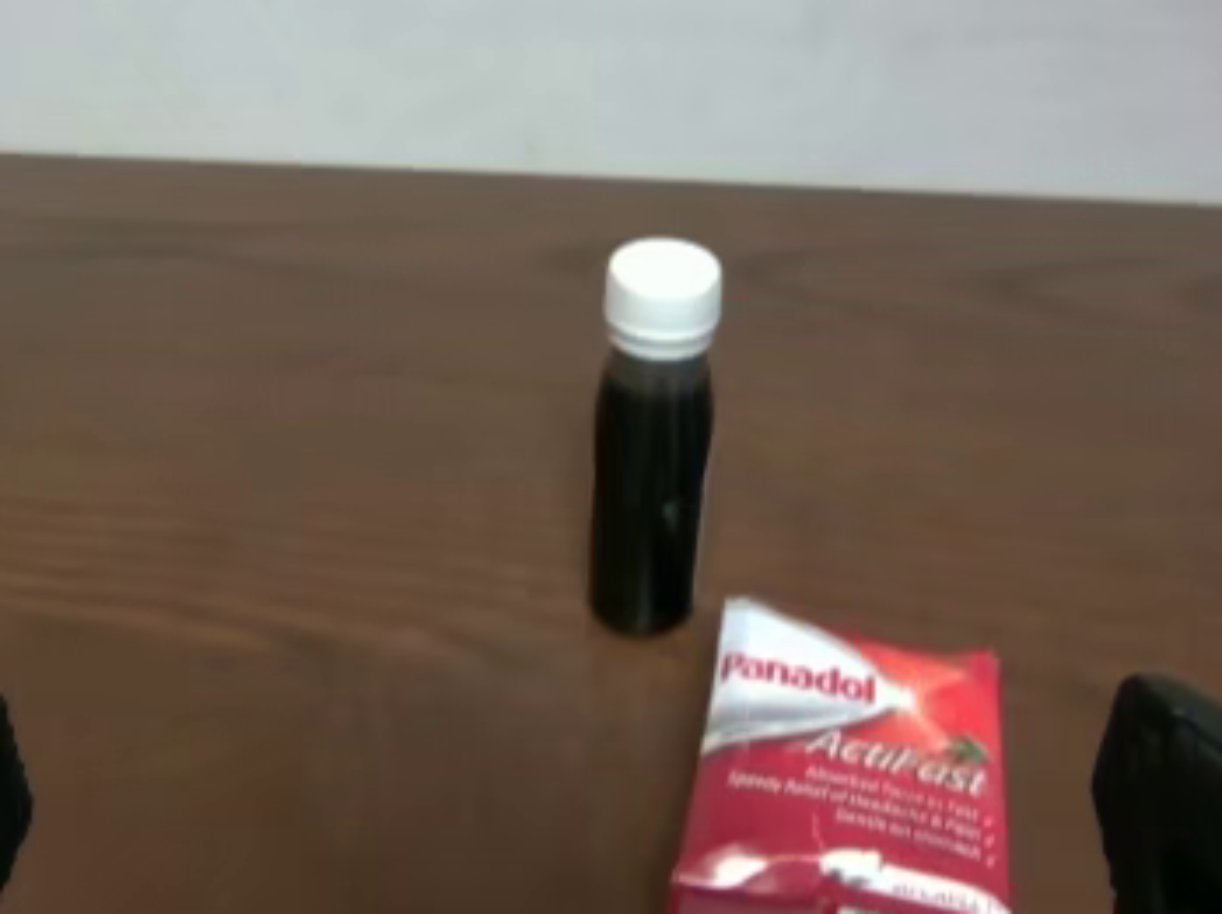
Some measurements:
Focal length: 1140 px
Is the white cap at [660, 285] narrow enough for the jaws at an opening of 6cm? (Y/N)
Y
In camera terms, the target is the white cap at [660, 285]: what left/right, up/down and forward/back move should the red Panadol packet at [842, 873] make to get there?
3.2cm to the left, 12.3cm up, 5.3cm forward
